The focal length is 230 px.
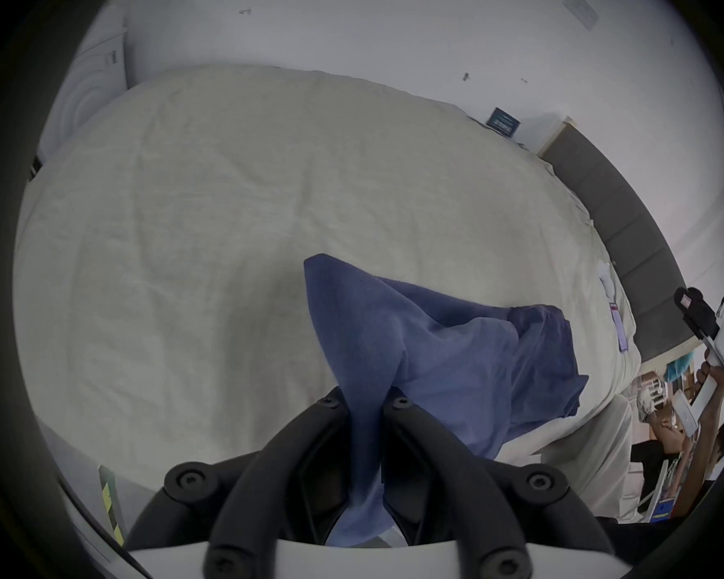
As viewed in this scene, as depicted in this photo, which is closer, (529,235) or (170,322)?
(170,322)

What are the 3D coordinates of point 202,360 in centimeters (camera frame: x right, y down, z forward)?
(-14.0, 6.3, 16.7)

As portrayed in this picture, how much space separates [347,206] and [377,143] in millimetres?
201

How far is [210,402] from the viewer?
15.5 centimetres

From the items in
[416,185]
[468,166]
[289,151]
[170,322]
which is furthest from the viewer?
[468,166]

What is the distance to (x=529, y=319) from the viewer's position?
0.267 m

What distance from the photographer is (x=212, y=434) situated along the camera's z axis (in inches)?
5.65

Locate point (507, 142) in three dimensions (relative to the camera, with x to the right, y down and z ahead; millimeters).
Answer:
(639, -651, 762)

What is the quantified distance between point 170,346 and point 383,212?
29.2 centimetres

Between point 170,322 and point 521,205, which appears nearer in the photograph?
point 170,322

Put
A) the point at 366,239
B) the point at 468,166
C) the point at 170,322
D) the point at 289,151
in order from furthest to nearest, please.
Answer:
the point at 468,166 > the point at 289,151 > the point at 366,239 > the point at 170,322

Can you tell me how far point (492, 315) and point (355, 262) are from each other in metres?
0.185

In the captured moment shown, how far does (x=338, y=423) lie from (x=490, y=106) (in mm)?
1329

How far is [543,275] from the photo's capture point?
1.219 feet

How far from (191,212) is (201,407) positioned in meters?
0.217

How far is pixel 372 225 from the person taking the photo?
286mm

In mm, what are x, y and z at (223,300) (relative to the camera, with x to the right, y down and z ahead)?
(-131, 11, 196)

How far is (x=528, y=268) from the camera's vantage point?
14.24 inches

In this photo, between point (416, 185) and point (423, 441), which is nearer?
point (423, 441)

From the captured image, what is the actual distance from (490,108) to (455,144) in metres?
0.687

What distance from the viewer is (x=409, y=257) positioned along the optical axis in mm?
281

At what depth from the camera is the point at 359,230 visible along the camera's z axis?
0.276 meters

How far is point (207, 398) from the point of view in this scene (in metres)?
0.155
